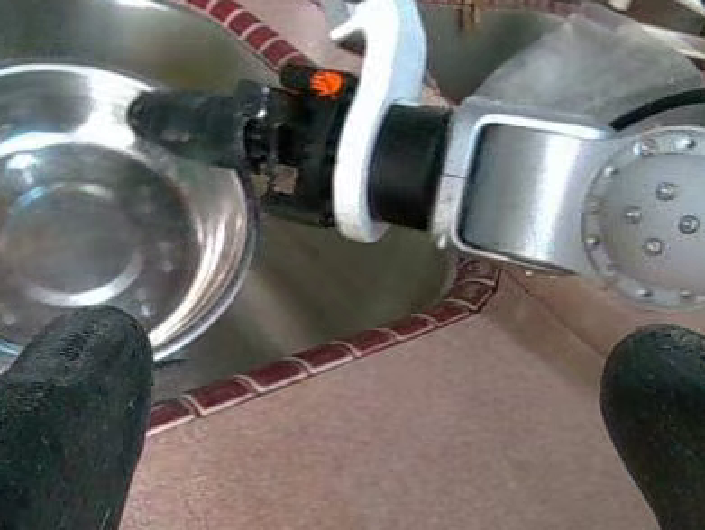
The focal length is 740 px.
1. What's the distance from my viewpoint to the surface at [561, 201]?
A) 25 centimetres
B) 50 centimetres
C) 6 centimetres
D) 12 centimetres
A) 25 centimetres
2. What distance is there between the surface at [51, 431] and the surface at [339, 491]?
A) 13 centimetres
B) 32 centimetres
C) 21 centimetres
A) 13 centimetres
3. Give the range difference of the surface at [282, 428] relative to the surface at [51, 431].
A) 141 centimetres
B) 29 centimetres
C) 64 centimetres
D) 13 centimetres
D) 13 centimetres
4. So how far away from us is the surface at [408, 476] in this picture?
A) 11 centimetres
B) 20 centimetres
B) 20 centimetres
